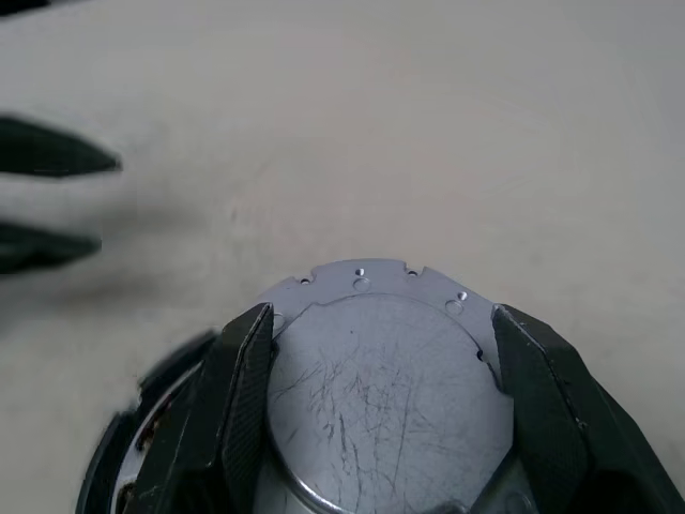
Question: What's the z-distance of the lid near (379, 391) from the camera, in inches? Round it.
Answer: 4 in

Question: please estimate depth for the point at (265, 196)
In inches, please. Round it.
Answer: 8 in

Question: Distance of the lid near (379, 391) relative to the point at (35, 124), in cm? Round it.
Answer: 16 cm

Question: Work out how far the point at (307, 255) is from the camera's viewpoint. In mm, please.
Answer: 168 mm

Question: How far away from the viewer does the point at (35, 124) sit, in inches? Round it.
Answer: 6 in

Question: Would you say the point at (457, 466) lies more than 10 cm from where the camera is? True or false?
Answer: false

